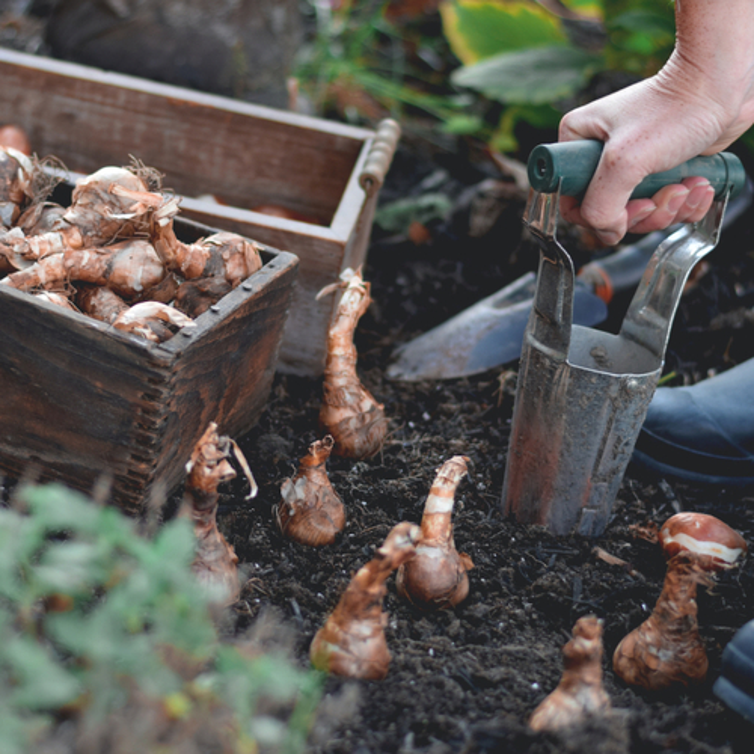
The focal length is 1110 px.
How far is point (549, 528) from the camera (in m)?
0.631
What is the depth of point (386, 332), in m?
0.858
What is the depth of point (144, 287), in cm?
60.6
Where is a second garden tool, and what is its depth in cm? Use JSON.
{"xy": [590, 362], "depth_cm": 64.5}
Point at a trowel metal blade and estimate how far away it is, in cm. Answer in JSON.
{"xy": [483, 334], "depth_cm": 80.8}
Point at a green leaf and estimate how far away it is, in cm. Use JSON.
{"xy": [531, 74], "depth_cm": 112.1}
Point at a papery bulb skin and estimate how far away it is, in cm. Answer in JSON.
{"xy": [344, 380], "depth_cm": 66.3}
